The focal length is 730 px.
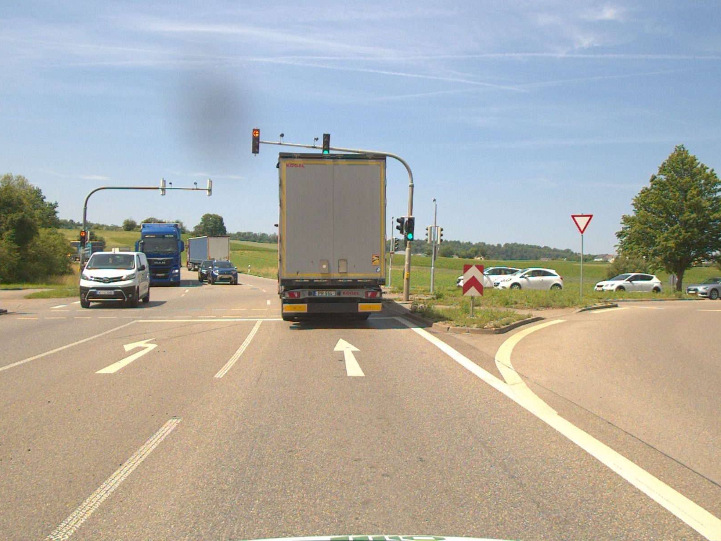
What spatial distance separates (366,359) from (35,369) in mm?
5022

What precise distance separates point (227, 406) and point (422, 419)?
6.86ft

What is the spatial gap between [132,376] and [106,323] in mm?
9185

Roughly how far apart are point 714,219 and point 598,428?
57.0 meters

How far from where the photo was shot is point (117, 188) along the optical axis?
4140 cm

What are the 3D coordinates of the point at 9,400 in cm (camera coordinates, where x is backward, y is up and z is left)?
(-806, -138, 392)

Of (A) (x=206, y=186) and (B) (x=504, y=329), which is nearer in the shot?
(B) (x=504, y=329)

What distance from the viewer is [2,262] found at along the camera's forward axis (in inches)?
1760

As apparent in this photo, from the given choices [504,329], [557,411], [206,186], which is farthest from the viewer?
[206,186]

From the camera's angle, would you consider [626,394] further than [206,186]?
No

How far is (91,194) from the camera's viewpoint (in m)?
41.2

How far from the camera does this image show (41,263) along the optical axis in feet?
201

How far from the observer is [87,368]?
10.4 meters

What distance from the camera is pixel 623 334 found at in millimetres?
17192

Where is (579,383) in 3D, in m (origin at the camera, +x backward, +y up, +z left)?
(-10.03, -1.48, -3.00)

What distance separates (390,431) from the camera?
6.89 metres

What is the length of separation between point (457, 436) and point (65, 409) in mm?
4088

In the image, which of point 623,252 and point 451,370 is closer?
point 451,370

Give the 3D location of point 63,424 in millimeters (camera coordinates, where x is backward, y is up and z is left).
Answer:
(-6869, -1392, 2822)

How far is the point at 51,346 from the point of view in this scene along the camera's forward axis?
13.2 m

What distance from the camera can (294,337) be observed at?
15.2 meters

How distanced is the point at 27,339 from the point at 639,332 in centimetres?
1407

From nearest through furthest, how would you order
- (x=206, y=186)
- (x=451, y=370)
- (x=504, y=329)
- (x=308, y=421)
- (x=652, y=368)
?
(x=308, y=421)
(x=451, y=370)
(x=652, y=368)
(x=504, y=329)
(x=206, y=186)
